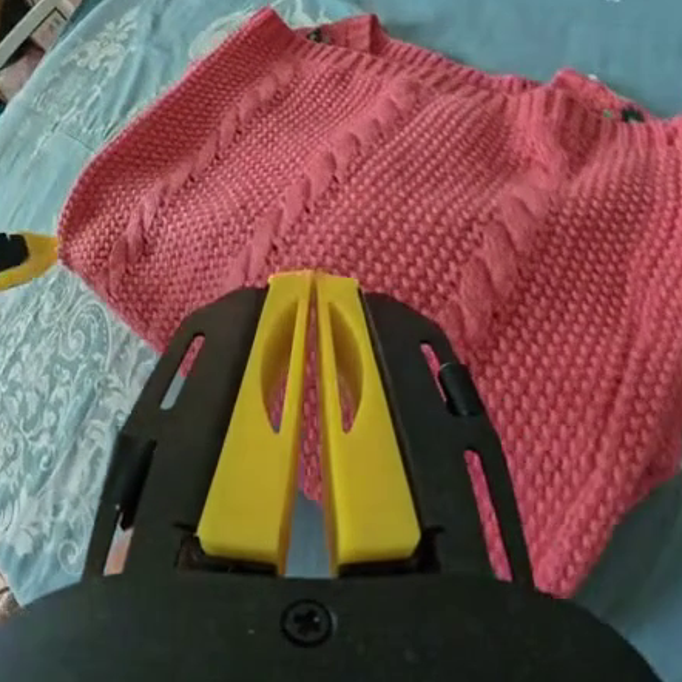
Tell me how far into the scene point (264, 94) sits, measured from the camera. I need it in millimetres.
Roughly 357 millimetres from the viewpoint.
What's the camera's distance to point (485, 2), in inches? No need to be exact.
It's about 14 inches away.
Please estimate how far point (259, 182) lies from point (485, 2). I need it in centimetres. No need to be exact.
They're about 32 centimetres apart.
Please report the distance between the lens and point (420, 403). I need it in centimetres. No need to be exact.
Approximately 8 centimetres.
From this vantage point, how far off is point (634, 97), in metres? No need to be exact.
I'd estimate 0.28 metres.
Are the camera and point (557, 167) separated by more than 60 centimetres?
no
